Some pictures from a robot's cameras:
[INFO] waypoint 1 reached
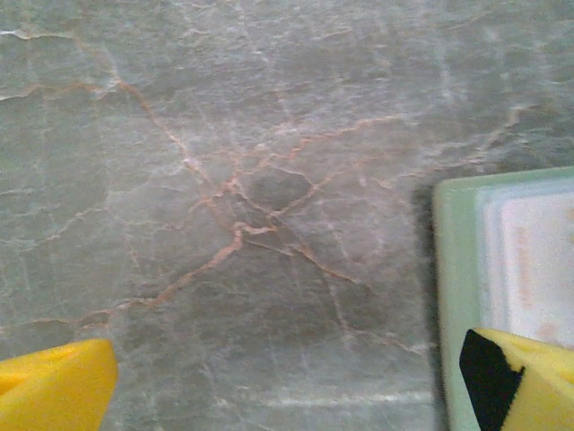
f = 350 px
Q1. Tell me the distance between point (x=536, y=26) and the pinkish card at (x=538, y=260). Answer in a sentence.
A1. The pinkish card at (x=538, y=260) lies at a distance from point (x=536, y=26) of about 8.3 centimeters.

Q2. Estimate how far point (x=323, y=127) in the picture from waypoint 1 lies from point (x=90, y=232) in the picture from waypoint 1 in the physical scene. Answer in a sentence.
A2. Point (x=90, y=232) in the picture from waypoint 1 and point (x=323, y=127) in the picture from waypoint 1 are 8.8 centimeters apart.

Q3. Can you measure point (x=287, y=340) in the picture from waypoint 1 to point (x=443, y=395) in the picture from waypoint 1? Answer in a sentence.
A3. The segment joining point (x=287, y=340) in the picture from waypoint 1 and point (x=443, y=395) in the picture from waypoint 1 has a length of 6.0 centimeters.

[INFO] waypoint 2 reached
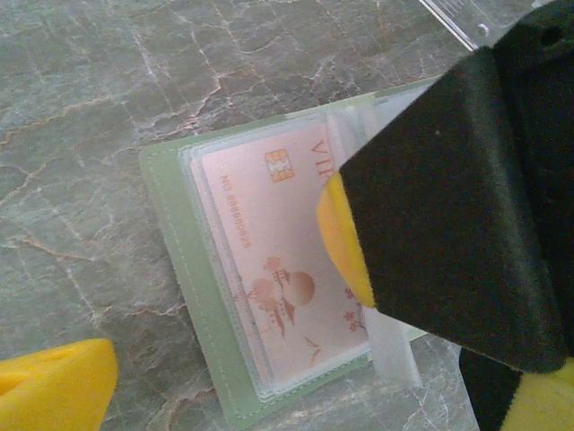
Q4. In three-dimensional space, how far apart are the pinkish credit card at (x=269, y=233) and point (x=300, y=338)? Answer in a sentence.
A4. The actual distance between the pinkish credit card at (x=269, y=233) and point (x=300, y=338) is close to 4.0 centimeters.

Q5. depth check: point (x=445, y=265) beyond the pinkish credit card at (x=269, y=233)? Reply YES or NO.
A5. NO

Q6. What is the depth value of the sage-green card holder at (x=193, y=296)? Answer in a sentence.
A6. The sage-green card holder at (x=193, y=296) sits 13.0 centimeters from the camera.

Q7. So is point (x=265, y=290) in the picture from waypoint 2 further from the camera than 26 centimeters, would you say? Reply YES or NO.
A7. NO

